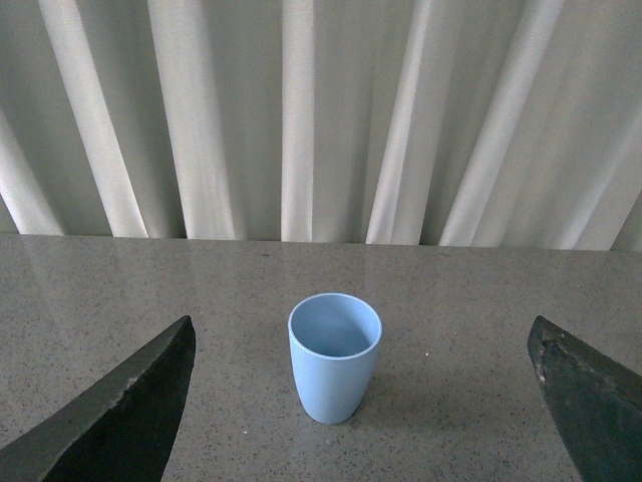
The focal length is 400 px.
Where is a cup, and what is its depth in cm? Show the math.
Pixel: (335, 328)
Edges: (335, 293), (335, 423)
Size in the image = 423 − 293 = 130 px
Real size ≈ 11.8 cm
Distance = focal length × real size ÷ size in the image = 400 × 11.8 ÷ 130 = 36.3 cm
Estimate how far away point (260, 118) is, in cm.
56.9
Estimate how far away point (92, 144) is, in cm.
55.5
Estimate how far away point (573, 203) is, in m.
0.62
